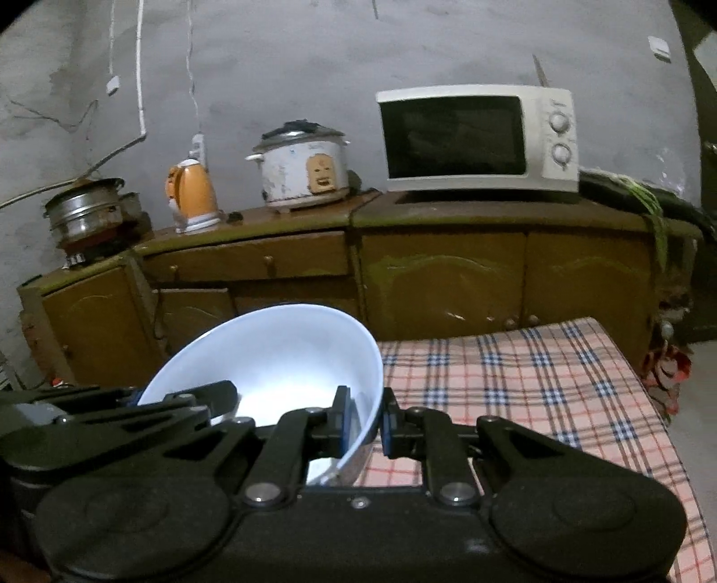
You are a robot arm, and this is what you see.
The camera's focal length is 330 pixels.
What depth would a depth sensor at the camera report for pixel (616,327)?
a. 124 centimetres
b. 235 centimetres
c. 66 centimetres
c. 66 centimetres
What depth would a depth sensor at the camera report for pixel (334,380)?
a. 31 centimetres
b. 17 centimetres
b. 17 centimetres
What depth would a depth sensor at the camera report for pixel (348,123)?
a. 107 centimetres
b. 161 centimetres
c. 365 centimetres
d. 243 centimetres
a. 107 centimetres
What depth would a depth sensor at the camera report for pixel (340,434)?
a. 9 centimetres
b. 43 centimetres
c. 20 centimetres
a. 9 centimetres
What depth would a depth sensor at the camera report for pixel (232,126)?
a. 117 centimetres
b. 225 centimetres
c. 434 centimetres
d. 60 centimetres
a. 117 centimetres
